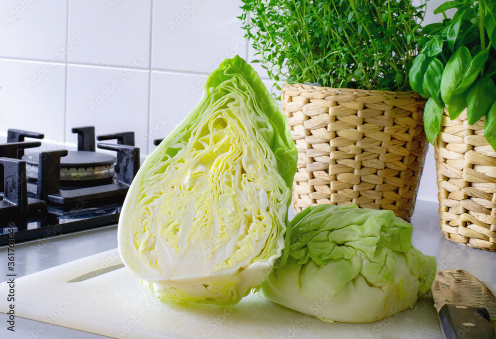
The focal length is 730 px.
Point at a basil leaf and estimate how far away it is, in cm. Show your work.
Pixel: (455, 72)
Edge pixels: (443, 99), (465, 46)
Span in pixels = sqrt((465 - 443)^2 + (99 - 46)^2) = 57 px
Physical span: about 5.5 cm
Depth = focal length * physical span / span in pixels = 730 * 5.5 / 57 = 70.4 cm
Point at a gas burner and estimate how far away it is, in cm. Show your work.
Pixel: (76, 165)
Edge pixels: (26, 165), (113, 165)
Span in pixels = 113 - 26 = 87 px
Physical span: about 11.3 cm
Depth = focal length * physical span / span in pixels = 730 * 11.3 / 87 = 94.8 cm
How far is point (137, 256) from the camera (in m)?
0.608
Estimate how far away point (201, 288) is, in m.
0.602
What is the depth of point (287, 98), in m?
0.812
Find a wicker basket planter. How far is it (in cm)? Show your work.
Pixel: (356, 147)
Edge pixels: (283, 112), (421, 174)
Span in pixels = sqrt((421 - 283)^2 + (174 - 112)^2) = 151 px
Physical span: about 16.3 cm
Depth = focal length * physical span / span in pixels = 730 * 16.3 / 151 = 78.8 cm
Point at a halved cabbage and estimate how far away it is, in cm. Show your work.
Pixel: (213, 195)
Edge pixels: (173, 300), (257, 74)
Span in pixels = sqrt((257 - 173)^2 + (300 - 74)^2) = 241 px
Physical span: about 20.7 cm
Depth = focal length * physical span / span in pixels = 730 * 20.7 / 241 = 62.7 cm
